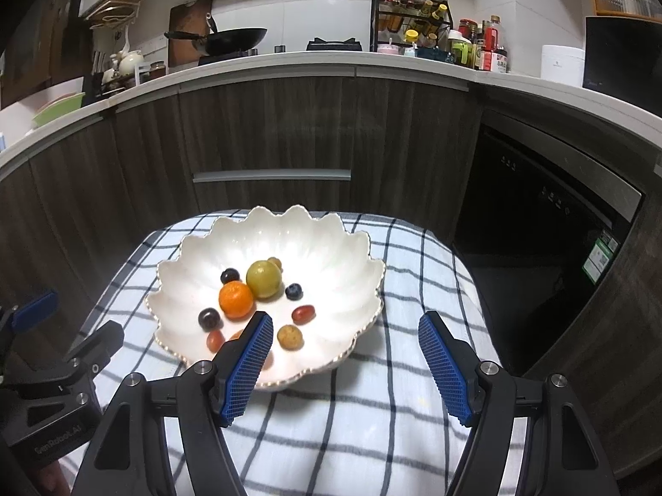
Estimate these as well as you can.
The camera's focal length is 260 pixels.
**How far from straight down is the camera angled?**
53 deg

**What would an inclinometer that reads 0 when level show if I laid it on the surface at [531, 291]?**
89 deg

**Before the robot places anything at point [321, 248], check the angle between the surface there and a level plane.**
46 deg

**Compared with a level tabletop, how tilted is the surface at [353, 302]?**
43 deg

